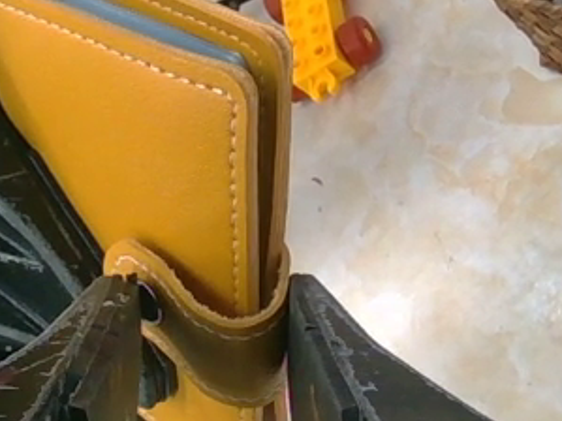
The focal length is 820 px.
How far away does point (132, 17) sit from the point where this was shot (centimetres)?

It's roughly 13.8 cm from the lens.

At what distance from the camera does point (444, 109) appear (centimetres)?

Maybe 43.1 cm.

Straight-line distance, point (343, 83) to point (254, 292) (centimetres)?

I get 35.8 cm.

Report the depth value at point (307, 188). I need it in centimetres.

47.5 cm.

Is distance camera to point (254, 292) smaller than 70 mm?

no

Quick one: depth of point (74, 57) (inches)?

5.3 in from the camera.

